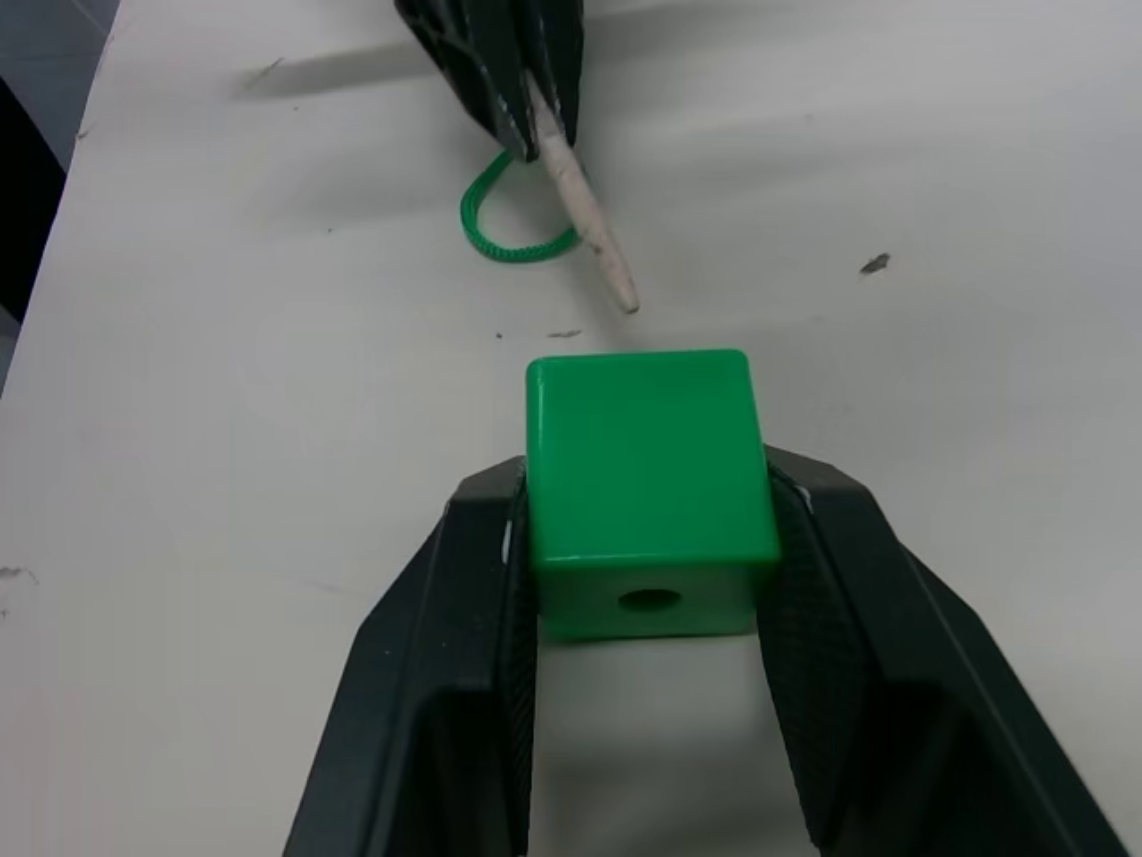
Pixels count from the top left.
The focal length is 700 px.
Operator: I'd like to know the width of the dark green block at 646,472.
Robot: 2.7 centimeters
